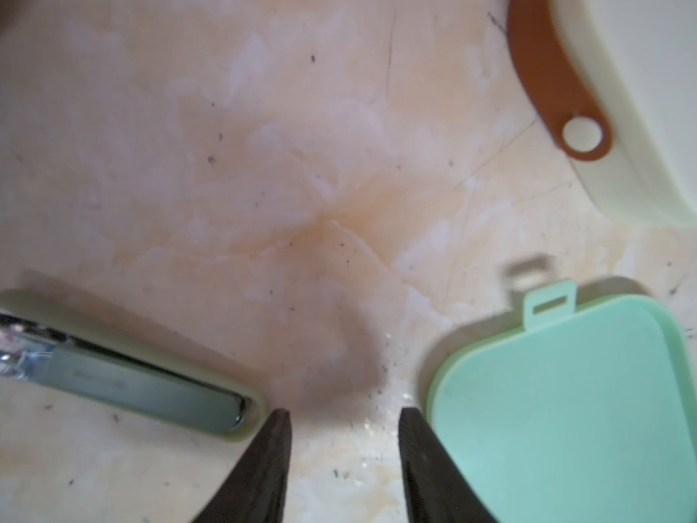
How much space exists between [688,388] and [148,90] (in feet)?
0.735

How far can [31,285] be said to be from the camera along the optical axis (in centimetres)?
8.8

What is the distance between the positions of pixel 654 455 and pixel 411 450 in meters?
0.120

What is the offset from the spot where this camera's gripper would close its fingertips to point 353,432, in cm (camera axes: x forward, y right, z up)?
(1.4, 0.4, -1.0)

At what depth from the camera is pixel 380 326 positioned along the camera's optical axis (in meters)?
0.107

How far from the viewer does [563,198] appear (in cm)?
11.3

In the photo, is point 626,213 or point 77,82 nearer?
point 77,82

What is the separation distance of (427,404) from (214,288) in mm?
87

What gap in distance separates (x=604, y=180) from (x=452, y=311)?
0.222 ft

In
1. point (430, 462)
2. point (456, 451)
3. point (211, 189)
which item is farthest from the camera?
point (456, 451)

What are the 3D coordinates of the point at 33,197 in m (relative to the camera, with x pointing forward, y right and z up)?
(0.086, -0.095, 0.018)

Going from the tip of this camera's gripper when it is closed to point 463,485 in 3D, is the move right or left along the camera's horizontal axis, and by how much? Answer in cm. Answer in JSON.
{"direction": "right", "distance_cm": 2.7}

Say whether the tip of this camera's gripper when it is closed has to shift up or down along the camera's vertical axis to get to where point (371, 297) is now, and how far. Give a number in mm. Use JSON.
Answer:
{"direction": "up", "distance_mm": 38}

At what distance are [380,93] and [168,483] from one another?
14.5cm

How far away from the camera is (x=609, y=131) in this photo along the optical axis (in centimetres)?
9.2

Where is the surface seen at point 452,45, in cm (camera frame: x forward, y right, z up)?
(10.0, 3.5, 6.9)

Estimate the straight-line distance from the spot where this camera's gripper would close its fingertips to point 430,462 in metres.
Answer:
0.033

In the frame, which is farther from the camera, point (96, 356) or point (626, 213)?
point (626, 213)

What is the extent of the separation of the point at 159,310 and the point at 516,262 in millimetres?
127

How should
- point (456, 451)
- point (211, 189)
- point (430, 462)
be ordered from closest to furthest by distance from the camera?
point (430, 462)
point (211, 189)
point (456, 451)

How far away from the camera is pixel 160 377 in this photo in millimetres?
91

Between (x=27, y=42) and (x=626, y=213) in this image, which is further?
(x=626, y=213)

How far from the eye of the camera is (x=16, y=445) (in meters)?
0.093

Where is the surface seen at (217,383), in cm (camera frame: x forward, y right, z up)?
(9.7, -4.4, -3.8)

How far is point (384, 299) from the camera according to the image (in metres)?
0.106

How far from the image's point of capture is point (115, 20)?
84 millimetres

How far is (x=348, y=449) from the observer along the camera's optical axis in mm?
110
